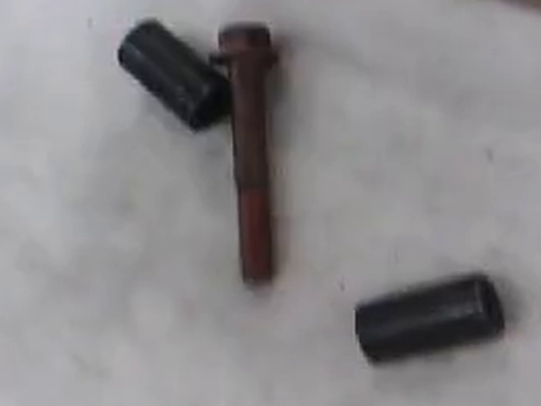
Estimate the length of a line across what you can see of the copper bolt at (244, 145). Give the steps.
Real size ≈ 7.1 cm
Endpoints: (244, 25), (244, 282)
Size in the image = 282 − 25 = 257 px
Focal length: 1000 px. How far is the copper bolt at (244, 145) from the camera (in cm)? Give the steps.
Distance = focal length × real size ÷ size in the image = 1000 × 7.1 ÷ 257 = 27.6 cm
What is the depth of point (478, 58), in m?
0.262
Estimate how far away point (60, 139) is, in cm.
32.2
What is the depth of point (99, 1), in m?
0.319
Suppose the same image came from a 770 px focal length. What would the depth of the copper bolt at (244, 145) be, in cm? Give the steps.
Distance = focal length × real size ÷ size in the image = 770 × 7.1 ÷ 257 = 21.3 cm
